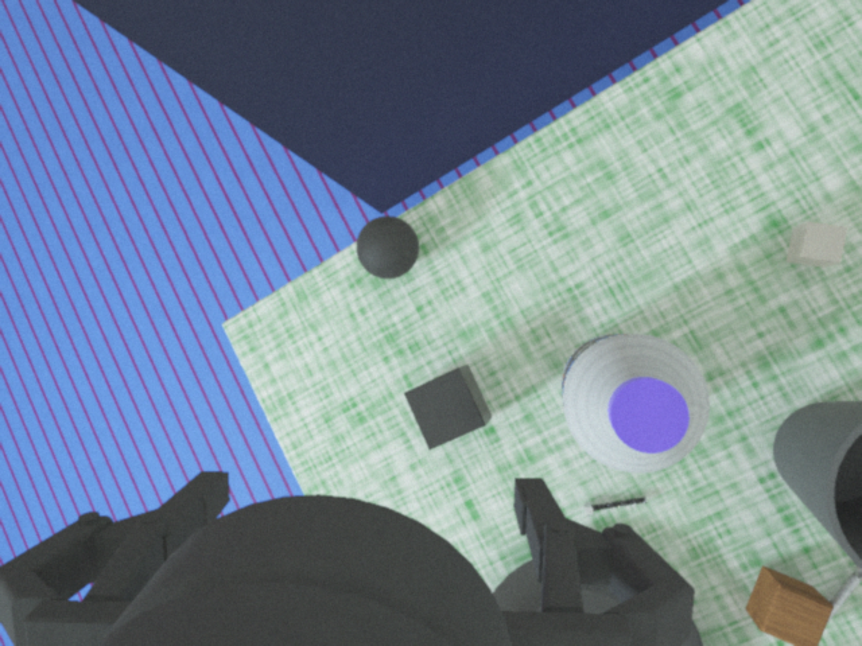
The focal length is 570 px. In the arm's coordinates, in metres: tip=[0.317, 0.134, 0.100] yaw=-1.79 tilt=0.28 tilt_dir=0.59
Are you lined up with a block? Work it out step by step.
Block: pixel (449, 407)
Going straight down, the gripper lands at: (467, 409)
Error right in the picture ≈ -0.012 m
Error up in the picture ≈ 0.002 m
Picture right, in the arm's axes = (cos(yaw), sin(yaw)) = (cos(-1.79), sin(-1.79)) = (-0.217, -0.976)
Picture up, in the arm's axes = (-sin(yaw), cos(yaw)) = (0.976, -0.217)
Move = error right × picture right + error up × picture up = -0.012 × (-0.217, -0.976) + 0.002 × (0.976, -0.217) = (0.005, 0.011) m
Goal = tip + move = (0.317, 0.134) + (0.005, 0.011) = (0.322, 0.145) m
Distance to move = √(0.005² + 0.011²) = 0.012 m
Lined up (within 0.02 m)? 0.012 < 0.02, so yes
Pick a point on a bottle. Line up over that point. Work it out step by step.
Bottle: pixel (635, 403)
Going straight down, the gripper lands at: (467, 409)
Error right in the picture ≈ 0.086 m
Error up in the picture ≈ 0.020 m
Picture right, in the arm's axes = (cos(yaw), sin(yaw)) = (cos(-1.79), sin(-1.79)) = (-0.217, -0.976)
Picture up, in the arm's axes = (-sin(yaw), cos(yaw)) = (0.976, -0.217)
Move = error right × picture right + error up × picture up = 0.086 × (-0.217, -0.976) + 0.020 × (0.976, -0.217) = (0.001, -0.088) m
Goal = tip + move = (0.317, 0.134) + (0.001, -0.088) = (0.318, 0.046) m
Distance to move = √(0.001² + (-0.088)²) = 0.088 m
Already lined up (within 0.02 m)? 0.088 ≥ 0.02, so no
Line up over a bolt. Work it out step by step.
Bolt: pixel (612, 505)
Going straight down, the gripper lands at: (467, 409)
Error right in the picture ≈ 0.090 m
Error up in the picture ≈ -0.062 m
Picture right, in the arm's axes = (cos(yaw), sin(yaw)) = (cos(-1.79), sin(-1.79)) = (-0.217, -0.976)
Picture up, in the arm's axes = (-sin(yaw), cos(yaw)) = (0.976, -0.217)
Move = error right × picture right + error up × picture up = 0.090 × (-0.217, -0.976) + (-0.062) × (0.976, -0.217) = (-0.080, -0.074) m
Goal = tip + move = (0.317, 0.134) + (-0.080, -0.074) = (0.237, 0.060) m
Distance to move = √((-0.080)² + (-0.074)²) = 0.109 m
Already lined up (within 0.02 m)? 0.109 ≥ 0.02, so no
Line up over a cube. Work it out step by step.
Cube: pixel (788, 608)
Going straight down, the gripper lands at: (467, 409)
Error right in the picture ≈ 0.183 m
Error up in the picture ≈ -0.105 m
Picture right, in the arm's axes = (cos(yaw), sin(yaw)) = (cos(-1.79), sin(-1.79)) = (-0.217, -0.976)
Picture up, in the arm's axes = (-sin(yaw), cos(yaw)) = (0.976, -0.217)
Move = error right × picture right + error up × picture up = 0.183 × (-0.217, -0.976) + (-0.105) × (0.976, -0.217) = (-0.142, -0.156) m
Goal = tip + move = (0.317, 0.134) + (-0.142, -0.156) = (0.175, -0.022) m
Distance to move = √((-0.142)² + (-0.156)²) = 0.211 m
Already lined up (within 0.02 m)? 0.211 ≥ 0.02, so no
